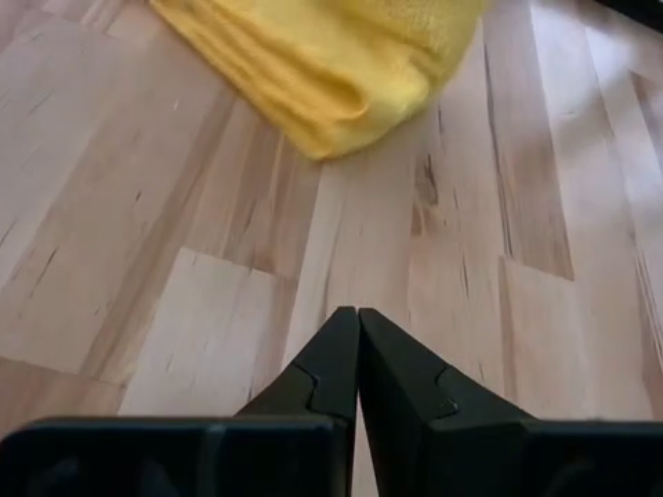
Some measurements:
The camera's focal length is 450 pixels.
Of the spot at (423,133) and the towel located at (334,69), nearest the camera position is the towel located at (334,69).
The z-distance from the camera to the spot at (616,231) is 24.9 centimeters.
From the look of it, the spot at (321,298) is 16.8 centimeters from the camera.
